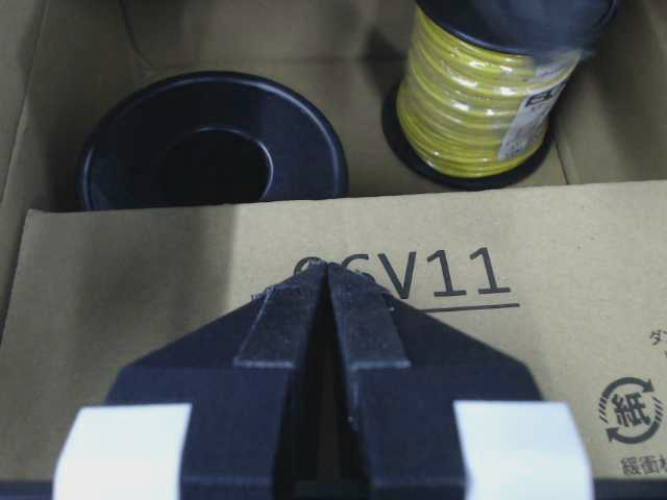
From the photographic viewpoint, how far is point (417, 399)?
82 millimetres

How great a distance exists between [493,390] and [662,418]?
0.084m

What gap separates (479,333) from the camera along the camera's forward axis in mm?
155

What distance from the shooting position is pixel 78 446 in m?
0.072

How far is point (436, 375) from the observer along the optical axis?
8.5 cm

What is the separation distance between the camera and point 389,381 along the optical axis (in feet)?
0.272

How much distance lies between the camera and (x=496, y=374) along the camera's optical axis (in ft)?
0.280

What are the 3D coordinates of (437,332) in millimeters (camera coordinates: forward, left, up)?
(102, -16, -11)

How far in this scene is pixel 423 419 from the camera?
0.079 metres

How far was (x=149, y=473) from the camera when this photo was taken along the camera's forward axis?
0.069 m

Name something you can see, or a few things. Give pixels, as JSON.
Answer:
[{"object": "yellow wire spool", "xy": [479, 93]}, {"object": "black spool", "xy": [210, 141]}]

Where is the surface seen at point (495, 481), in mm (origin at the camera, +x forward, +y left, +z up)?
(69, -17, -23)
